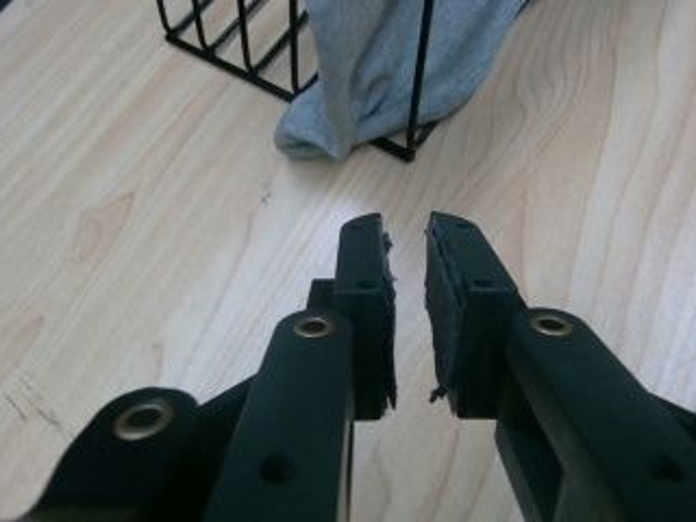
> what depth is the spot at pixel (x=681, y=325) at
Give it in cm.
14.9 centimetres
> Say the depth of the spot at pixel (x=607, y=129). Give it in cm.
18.1 centimetres
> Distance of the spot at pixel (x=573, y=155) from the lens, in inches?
7.1 inches
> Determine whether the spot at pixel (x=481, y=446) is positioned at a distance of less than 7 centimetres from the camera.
no
